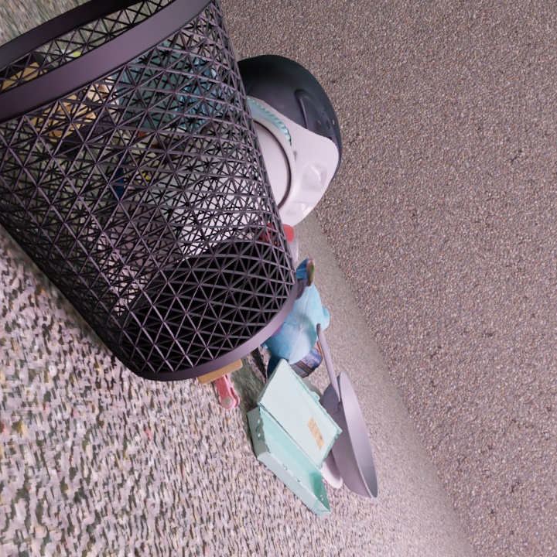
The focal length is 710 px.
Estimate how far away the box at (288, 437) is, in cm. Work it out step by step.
Edge pixels: (247, 412), (330, 513)
Physical span across the view ~ 16.4 cm
Span in pixels = sqrt((330 - 247)**2 + (513 - 412)**2) = 131 px
Depth = focal length * physical span / span in pixels = 710 * 16.4 / 131 = 88.9 cm
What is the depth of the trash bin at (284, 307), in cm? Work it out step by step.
Edge pixels: (298, 240), (255, 345)
Physical span across the view ~ 14.2 cm
Span in pixels = sqrt((298 - 255)**2 + (345 - 240)**2) = 113 px
Depth = focal length * physical span / span in pixels = 710 * 14.2 / 113 = 89.2 cm
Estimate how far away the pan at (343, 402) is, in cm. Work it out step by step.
Edge pixels: (322, 327), (329, 483)
Physical span across the view ~ 23.0 cm
Span in pixels = sqrt((329 - 322)**2 + (483 - 327)**2) = 156 px
Depth = focal length * physical span / span in pixels = 710 * 23.0 / 156 = 104.7 cm
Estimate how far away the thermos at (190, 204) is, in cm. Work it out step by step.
Edge pixels: (116, 194), (272, 194)
Physical span across the view ~ 16.6 cm
Span in pixels = 272 - 116 = 156 px
Depth = focal length * physical span / span in pixels = 710 * 16.6 / 156 = 75.6 cm
